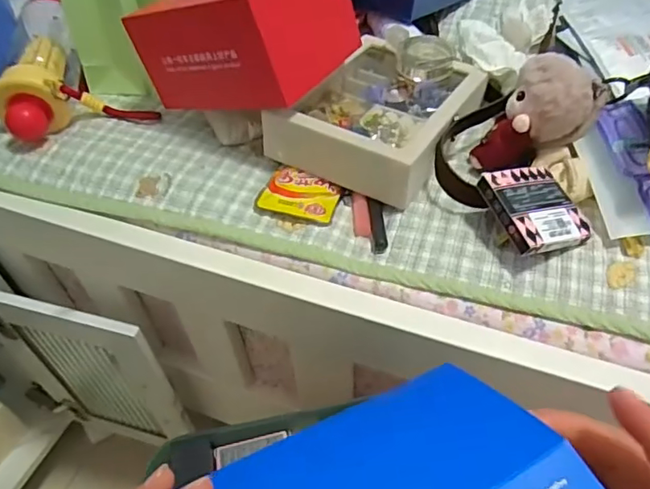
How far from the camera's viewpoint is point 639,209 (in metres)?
0.43

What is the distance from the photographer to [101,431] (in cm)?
87.6

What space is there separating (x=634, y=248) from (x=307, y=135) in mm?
284

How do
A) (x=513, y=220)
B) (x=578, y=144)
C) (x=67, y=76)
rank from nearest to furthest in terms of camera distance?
(x=513, y=220) < (x=578, y=144) < (x=67, y=76)

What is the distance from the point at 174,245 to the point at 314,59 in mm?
207

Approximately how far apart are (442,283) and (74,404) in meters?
0.60

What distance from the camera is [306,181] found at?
0.50 m

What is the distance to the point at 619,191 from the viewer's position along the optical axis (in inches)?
17.50

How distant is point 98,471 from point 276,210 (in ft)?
2.11

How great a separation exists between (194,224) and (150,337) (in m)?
0.26

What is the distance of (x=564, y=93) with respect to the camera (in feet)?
1.48

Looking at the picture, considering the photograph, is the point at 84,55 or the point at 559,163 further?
the point at 84,55

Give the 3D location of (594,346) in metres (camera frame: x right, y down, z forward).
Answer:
(0.196, 0.074, 0.397)

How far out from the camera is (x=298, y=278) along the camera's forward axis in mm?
454

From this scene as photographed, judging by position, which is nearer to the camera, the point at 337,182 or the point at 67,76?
the point at 337,182

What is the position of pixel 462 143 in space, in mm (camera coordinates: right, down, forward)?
(141, -103, 556)

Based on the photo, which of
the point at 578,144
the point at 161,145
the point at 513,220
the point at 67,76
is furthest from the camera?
the point at 67,76

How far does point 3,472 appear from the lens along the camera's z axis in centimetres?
75.4

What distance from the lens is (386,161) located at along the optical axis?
0.45 m

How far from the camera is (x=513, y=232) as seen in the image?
16.24 inches

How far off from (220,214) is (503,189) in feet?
0.79

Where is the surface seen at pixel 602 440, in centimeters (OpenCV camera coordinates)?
(11.5, 8.1, 22.6)

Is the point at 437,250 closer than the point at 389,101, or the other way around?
the point at 437,250
